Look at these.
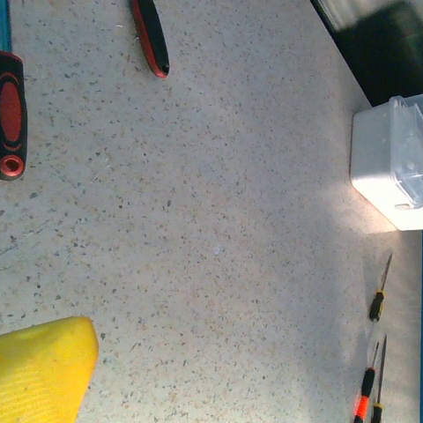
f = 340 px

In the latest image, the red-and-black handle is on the left.
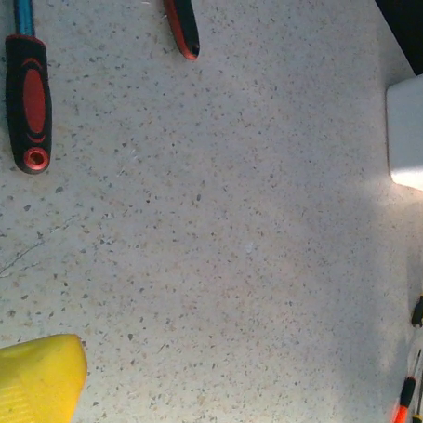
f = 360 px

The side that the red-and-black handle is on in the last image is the left.
